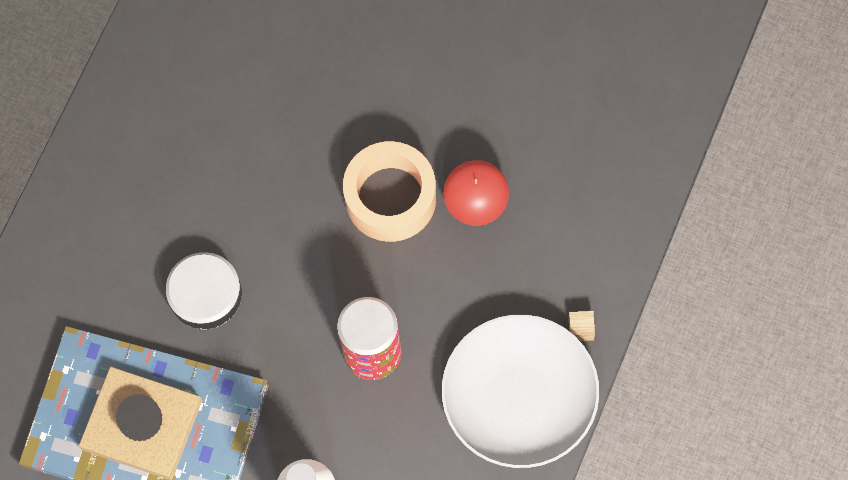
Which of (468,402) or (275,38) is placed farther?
(275,38)

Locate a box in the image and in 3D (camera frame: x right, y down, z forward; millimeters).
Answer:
[152, 450], at (-303, 235, 2362)

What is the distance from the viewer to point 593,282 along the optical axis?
2454mm

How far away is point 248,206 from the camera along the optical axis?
249.4 cm

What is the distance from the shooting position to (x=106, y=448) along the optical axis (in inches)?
93.07

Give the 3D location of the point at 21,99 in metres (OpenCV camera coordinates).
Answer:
(-0.668, -0.233, 3.506)

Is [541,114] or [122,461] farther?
[541,114]

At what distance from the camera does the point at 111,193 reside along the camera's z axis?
250.3 cm

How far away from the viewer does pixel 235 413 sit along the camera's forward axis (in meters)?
2.40

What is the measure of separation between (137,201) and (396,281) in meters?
0.32

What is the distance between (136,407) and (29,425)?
0.15 metres

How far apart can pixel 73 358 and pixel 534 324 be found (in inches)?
20.82

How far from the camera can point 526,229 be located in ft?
8.12

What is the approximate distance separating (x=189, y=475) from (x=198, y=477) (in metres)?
0.01

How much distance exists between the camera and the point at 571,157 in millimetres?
2502

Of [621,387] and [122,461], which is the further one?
[621,387]

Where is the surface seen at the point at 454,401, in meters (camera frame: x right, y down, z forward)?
(0.034, 0.183, 2.392)

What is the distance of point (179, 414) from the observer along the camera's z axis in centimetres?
237.4
